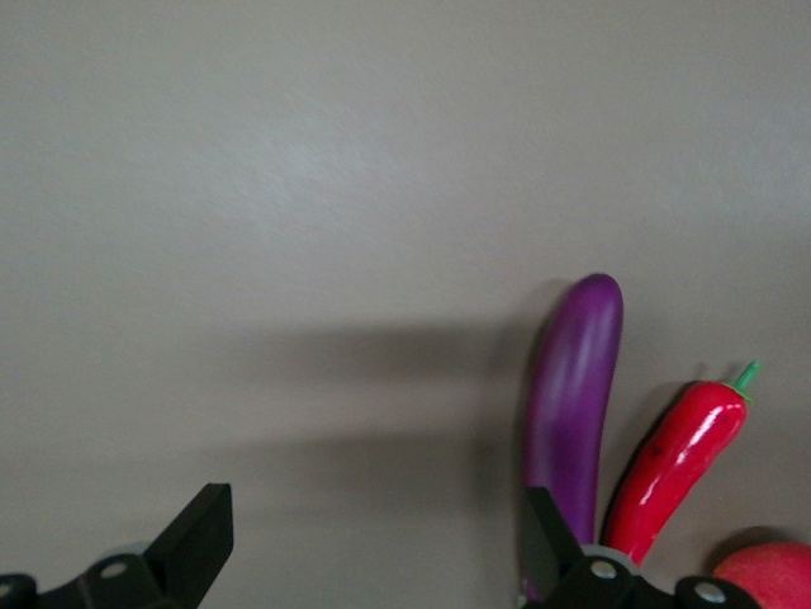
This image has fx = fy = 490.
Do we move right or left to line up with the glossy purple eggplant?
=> right
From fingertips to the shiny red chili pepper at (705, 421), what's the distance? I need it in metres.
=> around 0.191 m
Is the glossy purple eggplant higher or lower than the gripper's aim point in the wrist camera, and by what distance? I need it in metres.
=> up 0.024 m
